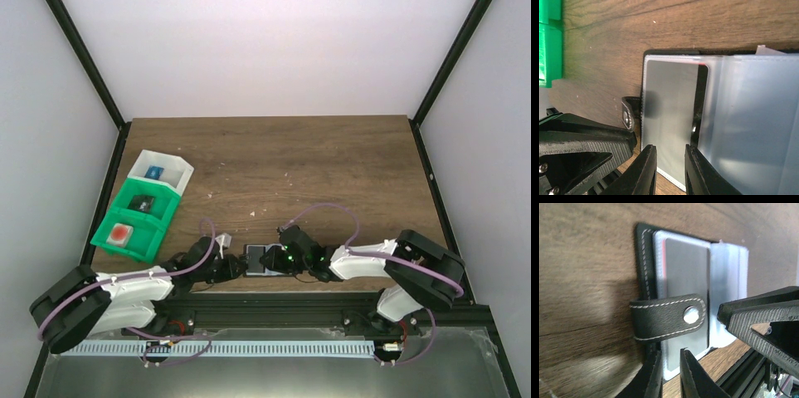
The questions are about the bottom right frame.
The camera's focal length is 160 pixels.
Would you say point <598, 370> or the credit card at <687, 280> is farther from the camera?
credit card at <687, 280>
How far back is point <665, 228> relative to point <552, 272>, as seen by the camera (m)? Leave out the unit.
0.041
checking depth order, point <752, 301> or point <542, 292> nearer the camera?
point <542, 292>
